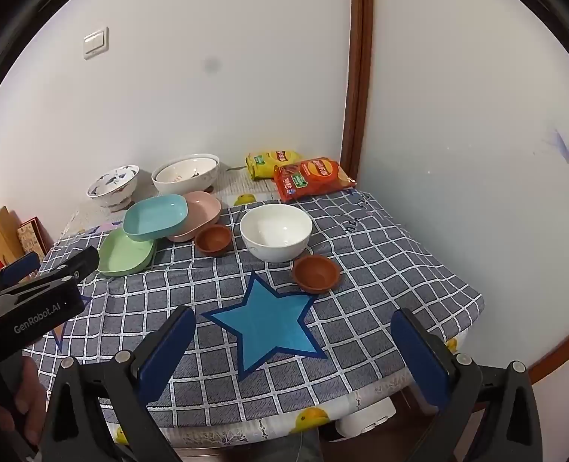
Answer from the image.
Distance of the spot at <282, 202> from the lens?
A. 21.5 inches
B. 30.2 inches
A
Estimate how far from the lens the spot at <289, 248> is.
A. 5.1 inches
B. 8.3 inches
C. 13.7 inches
D. 22.6 inches
C
What's the depth of the spot at <227, 182> in this frame?
A. 46.4 inches
B. 7.4 inches
C. 25.2 inches
D. 13.7 inches
C
What's the depth of the spot at <363, 52> in this frame?
A. 32.2 inches
B. 21.1 inches
B
